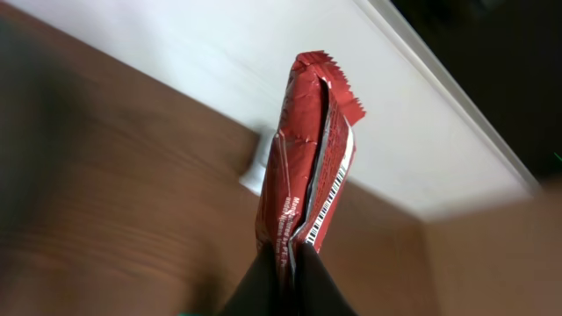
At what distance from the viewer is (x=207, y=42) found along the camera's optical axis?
1.576ft

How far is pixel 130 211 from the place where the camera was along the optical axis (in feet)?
1.436

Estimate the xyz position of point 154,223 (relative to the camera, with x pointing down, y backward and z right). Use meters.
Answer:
(0.104, -0.455, -0.208)

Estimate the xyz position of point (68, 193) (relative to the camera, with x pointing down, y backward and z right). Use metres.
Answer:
(0.049, -0.393, -0.299)

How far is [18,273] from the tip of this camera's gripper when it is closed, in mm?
404

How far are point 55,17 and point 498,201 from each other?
1227 millimetres

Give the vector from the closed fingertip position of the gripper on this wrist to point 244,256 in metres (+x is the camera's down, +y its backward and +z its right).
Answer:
(0.154, -0.447, -0.074)

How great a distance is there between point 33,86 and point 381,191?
92.8 cm

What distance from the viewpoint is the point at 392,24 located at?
46.7 cm

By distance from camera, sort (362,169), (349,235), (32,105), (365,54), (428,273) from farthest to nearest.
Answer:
(428,273), (362,169), (349,235), (365,54), (32,105)

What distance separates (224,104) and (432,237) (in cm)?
90.7

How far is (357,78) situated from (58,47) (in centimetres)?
51.3

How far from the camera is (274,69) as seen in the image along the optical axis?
0.528 metres

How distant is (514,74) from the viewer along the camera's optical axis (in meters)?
0.608

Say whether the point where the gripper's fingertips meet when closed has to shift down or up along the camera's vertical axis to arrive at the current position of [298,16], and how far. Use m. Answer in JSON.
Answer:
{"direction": "up", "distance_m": 0.253}

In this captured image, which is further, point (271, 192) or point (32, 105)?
point (32, 105)

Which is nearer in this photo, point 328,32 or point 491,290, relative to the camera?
point 328,32

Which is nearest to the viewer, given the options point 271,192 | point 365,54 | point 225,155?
point 271,192

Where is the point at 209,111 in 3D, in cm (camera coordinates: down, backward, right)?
(-10.2, -61.4, -16.0)

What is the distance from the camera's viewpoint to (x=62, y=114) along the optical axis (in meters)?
0.423

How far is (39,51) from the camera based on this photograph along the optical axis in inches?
17.06

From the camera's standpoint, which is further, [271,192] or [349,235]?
[349,235]

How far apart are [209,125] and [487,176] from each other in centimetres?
84.9

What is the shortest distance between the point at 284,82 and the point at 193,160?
0.752 feet

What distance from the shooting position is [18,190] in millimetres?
359

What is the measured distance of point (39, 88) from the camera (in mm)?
415

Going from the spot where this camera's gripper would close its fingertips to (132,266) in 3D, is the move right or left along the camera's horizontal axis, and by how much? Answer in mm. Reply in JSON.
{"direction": "left", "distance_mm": 220}
